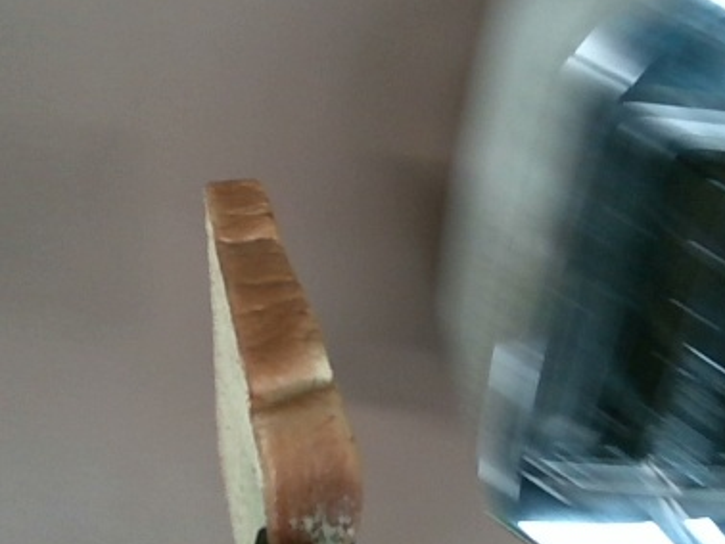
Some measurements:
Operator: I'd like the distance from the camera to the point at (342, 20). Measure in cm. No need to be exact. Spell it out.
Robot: Forty centimetres.
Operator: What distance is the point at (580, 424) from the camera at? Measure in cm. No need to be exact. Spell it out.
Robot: Thirty centimetres.
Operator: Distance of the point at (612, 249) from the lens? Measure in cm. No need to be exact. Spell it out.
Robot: Twenty-six centimetres.
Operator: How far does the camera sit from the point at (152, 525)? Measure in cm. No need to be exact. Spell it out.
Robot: Fifty-six centimetres.
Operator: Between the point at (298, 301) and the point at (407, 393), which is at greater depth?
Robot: The point at (407, 393).
